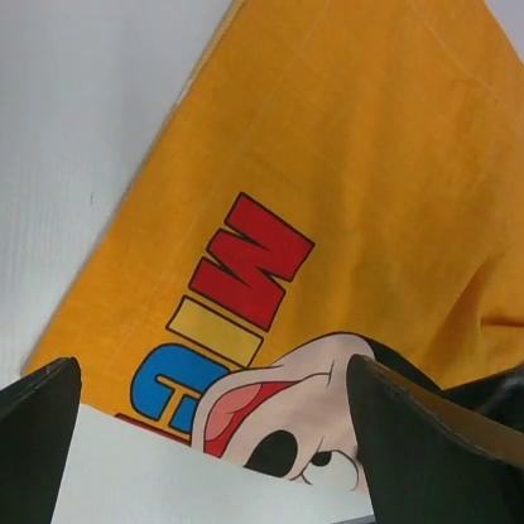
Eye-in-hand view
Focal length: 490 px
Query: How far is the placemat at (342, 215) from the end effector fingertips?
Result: 0.262 m
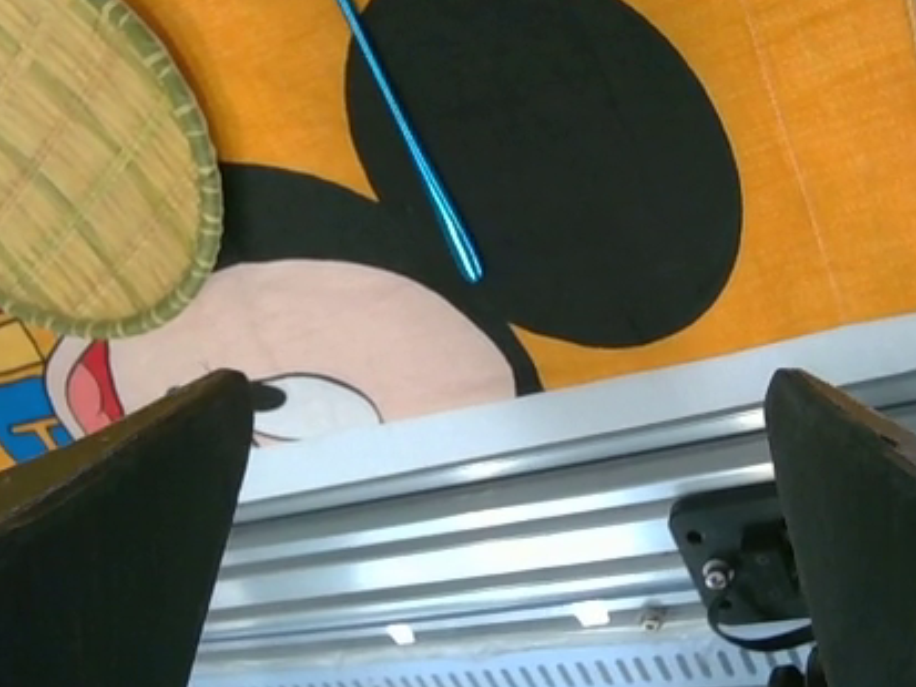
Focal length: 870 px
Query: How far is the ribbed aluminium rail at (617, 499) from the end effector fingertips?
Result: 0.262 m
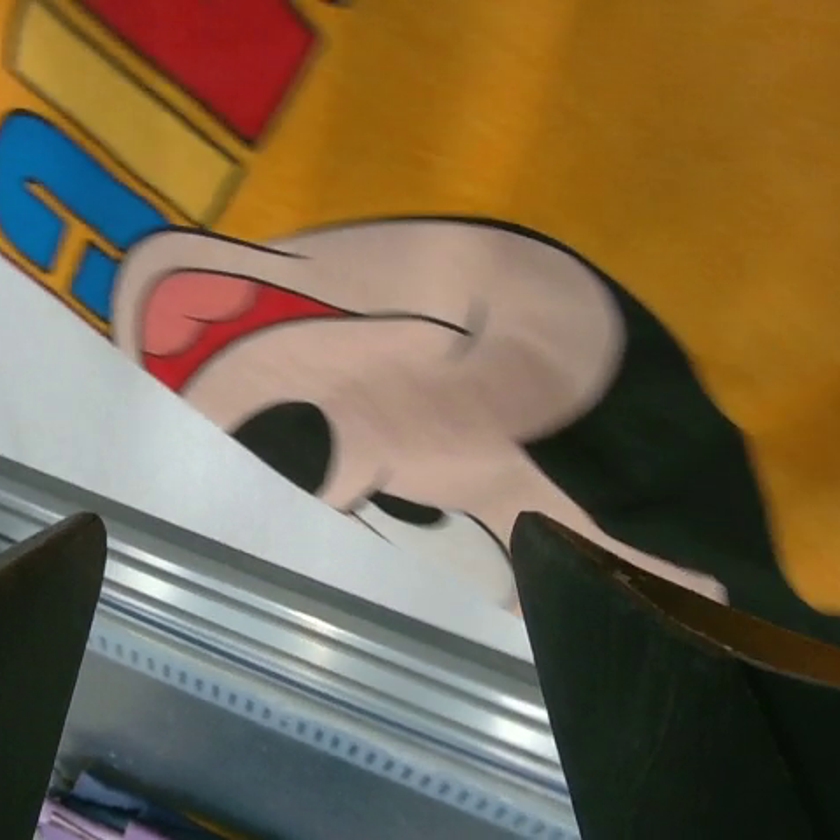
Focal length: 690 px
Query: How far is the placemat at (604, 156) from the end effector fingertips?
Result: 0.108 m
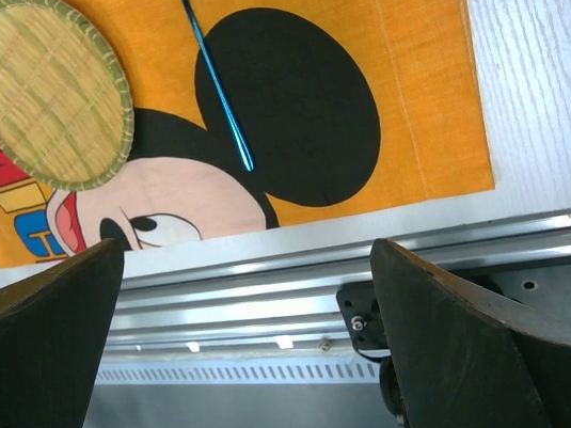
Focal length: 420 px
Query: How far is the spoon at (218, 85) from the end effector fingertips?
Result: 0.210 m
